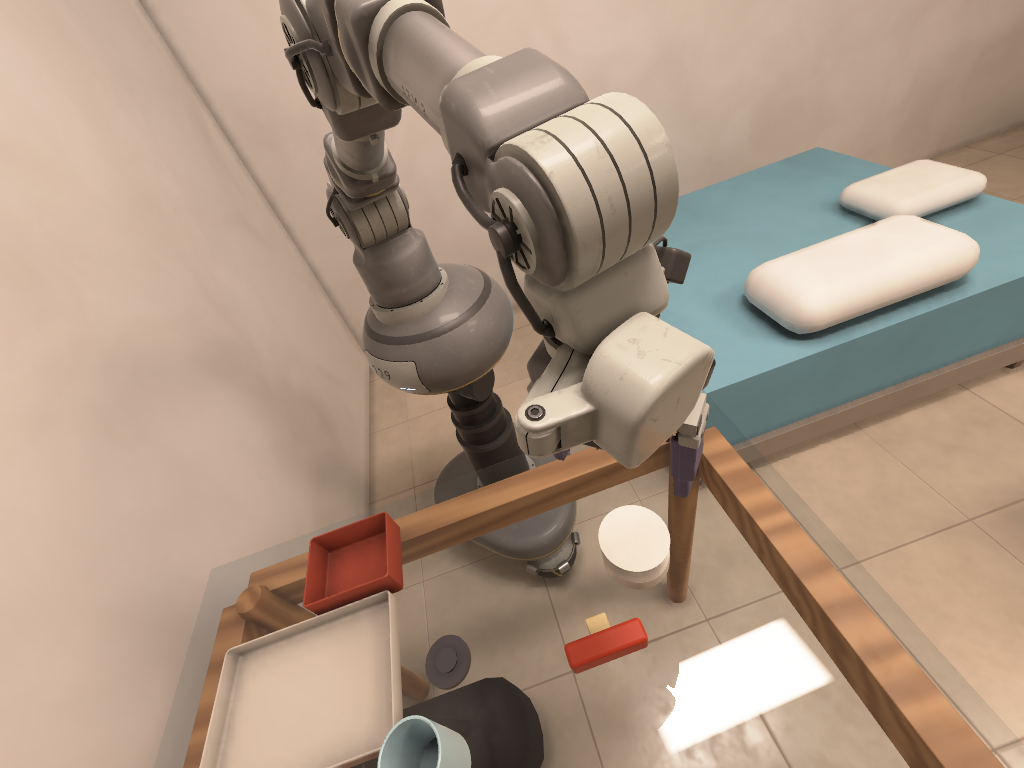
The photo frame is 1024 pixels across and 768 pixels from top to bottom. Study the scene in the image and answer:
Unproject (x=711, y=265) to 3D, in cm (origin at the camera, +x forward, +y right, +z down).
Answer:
(152.5, 71.9, -42.7)

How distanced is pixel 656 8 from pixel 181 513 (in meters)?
2.38

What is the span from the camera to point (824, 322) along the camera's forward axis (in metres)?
1.11

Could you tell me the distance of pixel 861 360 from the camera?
3.981 ft

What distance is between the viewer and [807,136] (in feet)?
7.45

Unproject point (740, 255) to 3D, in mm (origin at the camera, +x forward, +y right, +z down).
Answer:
(1525, 824, -463)

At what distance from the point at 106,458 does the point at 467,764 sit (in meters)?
0.77

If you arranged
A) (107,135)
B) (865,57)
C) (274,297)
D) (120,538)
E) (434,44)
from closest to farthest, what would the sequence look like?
(434,44) < (120,538) < (107,135) < (274,297) < (865,57)

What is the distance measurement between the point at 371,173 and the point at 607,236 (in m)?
0.51

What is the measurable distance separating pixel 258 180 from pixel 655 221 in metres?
2.11

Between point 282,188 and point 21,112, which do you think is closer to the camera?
point 21,112

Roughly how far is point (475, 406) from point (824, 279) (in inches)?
38.72

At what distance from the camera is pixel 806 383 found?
3.998 ft

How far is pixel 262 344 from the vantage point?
137.8cm

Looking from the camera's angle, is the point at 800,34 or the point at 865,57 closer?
the point at 800,34

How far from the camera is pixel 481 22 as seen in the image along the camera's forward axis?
5.377 feet

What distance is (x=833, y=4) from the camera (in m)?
1.90

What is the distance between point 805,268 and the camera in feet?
3.85

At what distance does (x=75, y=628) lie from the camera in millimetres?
603

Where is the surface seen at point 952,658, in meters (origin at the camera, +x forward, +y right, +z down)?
(1.007, 1.049, 0.653)

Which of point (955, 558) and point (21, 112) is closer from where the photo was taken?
point (21, 112)

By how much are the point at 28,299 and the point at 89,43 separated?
2.831 feet

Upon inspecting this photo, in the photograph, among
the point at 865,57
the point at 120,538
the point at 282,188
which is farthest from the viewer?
the point at 865,57
